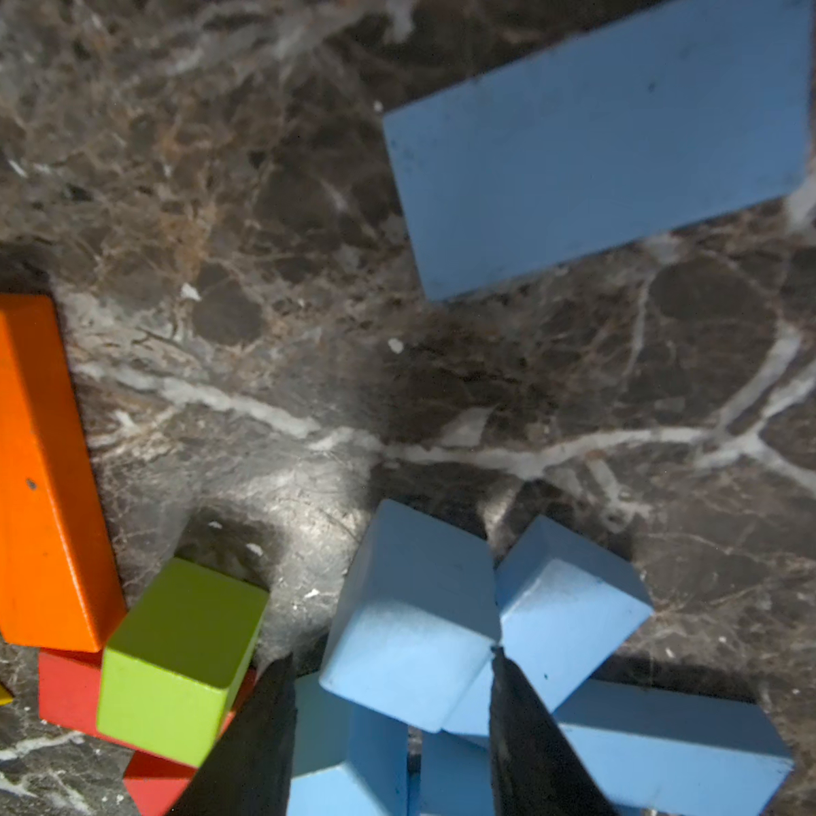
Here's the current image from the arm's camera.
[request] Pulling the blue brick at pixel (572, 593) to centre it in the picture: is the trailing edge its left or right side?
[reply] right
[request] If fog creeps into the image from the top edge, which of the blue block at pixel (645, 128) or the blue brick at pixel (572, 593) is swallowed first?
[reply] the blue block
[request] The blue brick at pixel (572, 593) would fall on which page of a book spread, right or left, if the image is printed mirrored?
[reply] left
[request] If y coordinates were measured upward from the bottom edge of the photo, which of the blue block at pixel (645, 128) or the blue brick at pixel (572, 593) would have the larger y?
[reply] the blue block
